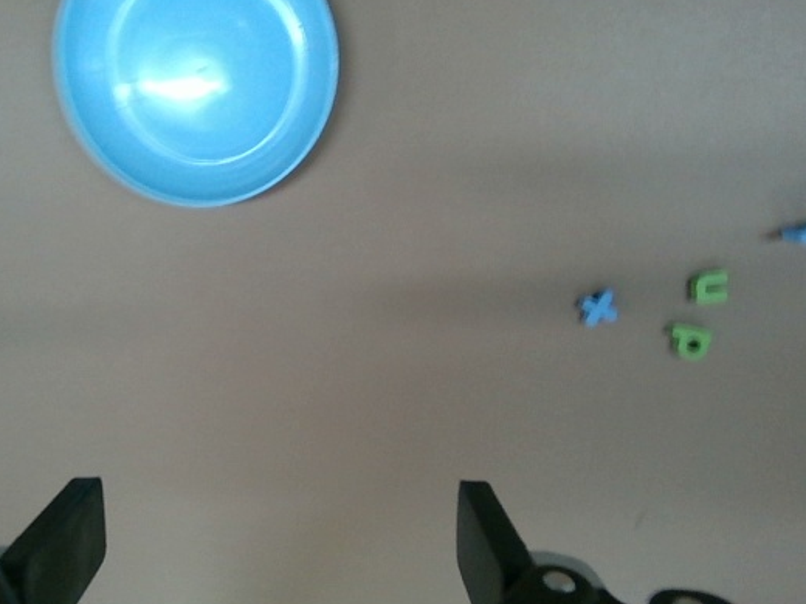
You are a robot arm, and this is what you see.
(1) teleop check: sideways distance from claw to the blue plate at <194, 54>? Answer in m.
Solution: 0.081 m left
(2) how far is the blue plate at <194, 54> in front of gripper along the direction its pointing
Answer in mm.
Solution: 294 mm
